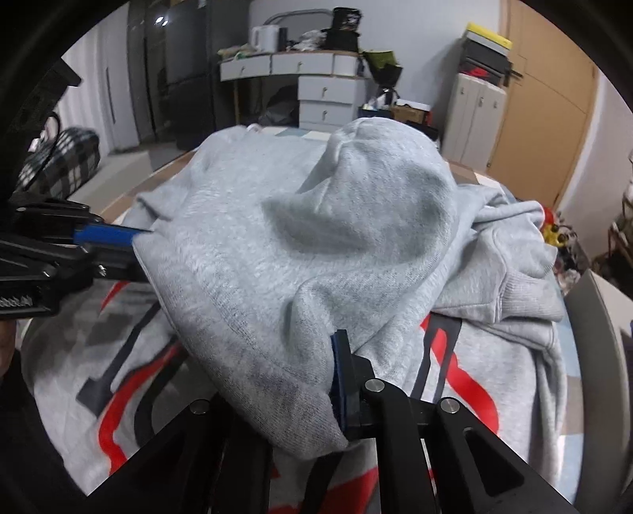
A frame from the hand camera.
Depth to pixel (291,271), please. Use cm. 13.2
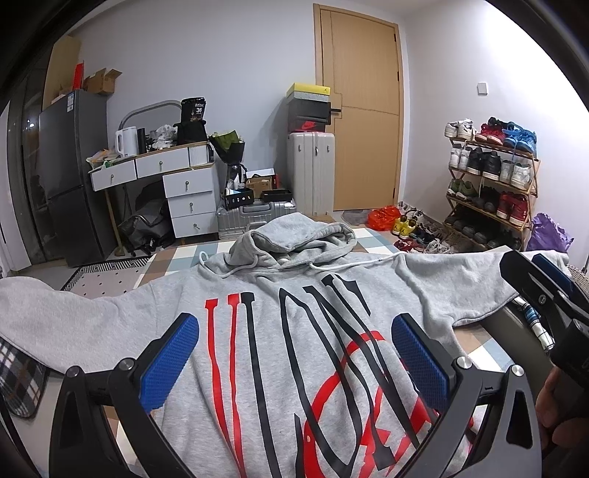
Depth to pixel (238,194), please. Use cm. 111.0
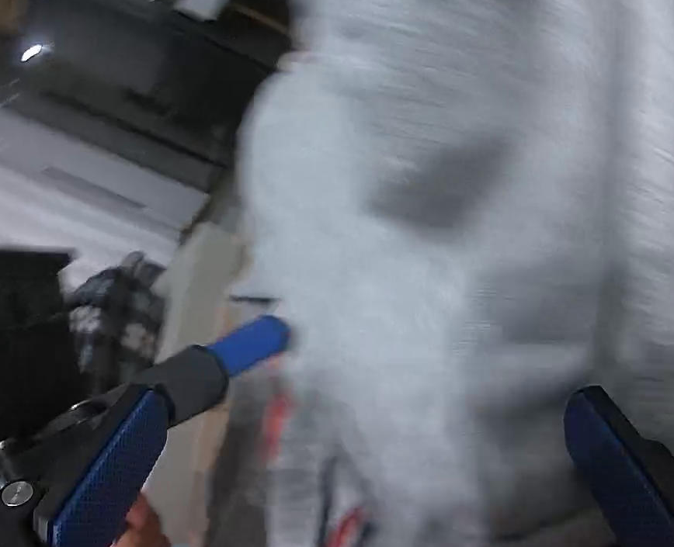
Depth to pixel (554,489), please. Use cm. 10.6
